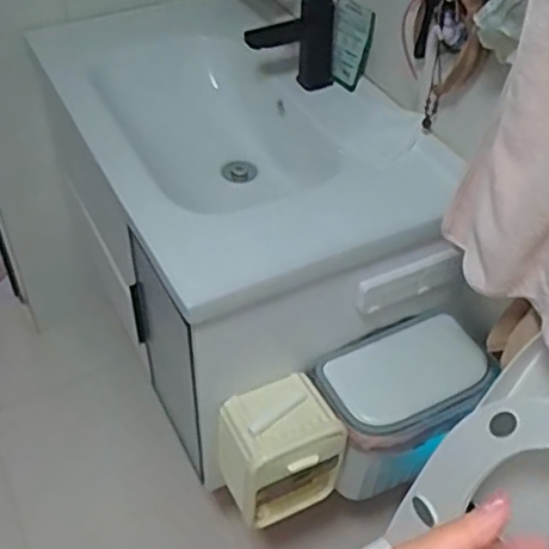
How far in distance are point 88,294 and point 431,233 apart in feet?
3.15

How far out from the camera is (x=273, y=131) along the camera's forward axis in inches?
49.96

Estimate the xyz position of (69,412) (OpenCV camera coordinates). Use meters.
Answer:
(-0.483, 0.325, 1.673)

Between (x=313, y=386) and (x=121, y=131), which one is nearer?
(x=313, y=386)

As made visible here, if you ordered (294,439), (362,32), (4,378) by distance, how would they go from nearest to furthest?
1. (294,439)
2. (362,32)
3. (4,378)

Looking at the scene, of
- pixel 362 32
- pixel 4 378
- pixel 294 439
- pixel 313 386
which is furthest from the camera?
pixel 4 378

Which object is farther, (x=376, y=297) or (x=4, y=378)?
(x=4, y=378)

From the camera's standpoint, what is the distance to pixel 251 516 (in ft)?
3.40

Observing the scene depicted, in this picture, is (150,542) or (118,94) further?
(150,542)

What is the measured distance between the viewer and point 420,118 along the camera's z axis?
107.6cm

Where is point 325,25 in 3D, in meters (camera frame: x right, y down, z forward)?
(0.083, -0.408, 1.176)

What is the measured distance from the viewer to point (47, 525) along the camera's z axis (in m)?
1.63

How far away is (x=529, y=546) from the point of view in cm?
38.8

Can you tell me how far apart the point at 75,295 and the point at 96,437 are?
1.123 feet

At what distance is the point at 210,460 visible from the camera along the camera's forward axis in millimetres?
1118

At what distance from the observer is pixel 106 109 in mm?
1249

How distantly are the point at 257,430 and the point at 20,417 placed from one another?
86.1 centimetres

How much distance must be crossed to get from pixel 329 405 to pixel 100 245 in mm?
871

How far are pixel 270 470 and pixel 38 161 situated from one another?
108.3cm

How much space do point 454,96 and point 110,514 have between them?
124.1cm

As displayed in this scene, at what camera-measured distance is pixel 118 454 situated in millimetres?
1711

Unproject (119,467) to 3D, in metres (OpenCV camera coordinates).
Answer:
(-0.372, 0.464, 1.705)

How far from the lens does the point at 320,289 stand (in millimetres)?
976
